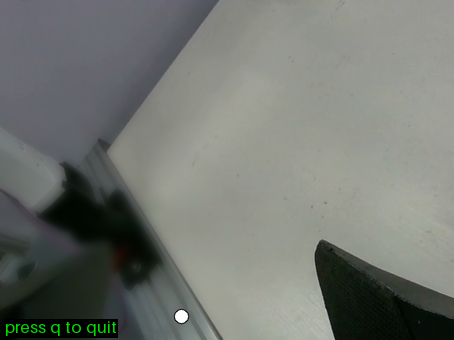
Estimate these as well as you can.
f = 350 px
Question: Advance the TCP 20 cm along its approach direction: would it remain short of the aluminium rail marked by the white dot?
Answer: No

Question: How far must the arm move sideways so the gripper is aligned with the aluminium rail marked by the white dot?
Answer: 4.2 cm left

